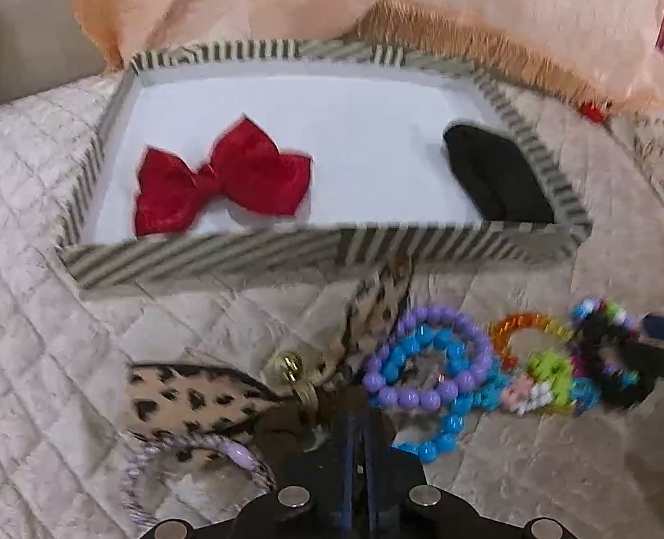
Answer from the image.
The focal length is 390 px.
closer to camera (the surface at (295, 366) vs the surface at (434, 79)) ... The surface at (295, 366)
closer to camera (the surface at (409, 67) vs the surface at (250, 289)) ... The surface at (250, 289)
closer to camera (the surface at (469, 127) vs the surface at (597, 527)) ... The surface at (597, 527)
depth reading for the surface at (515, 401) ... 17 cm
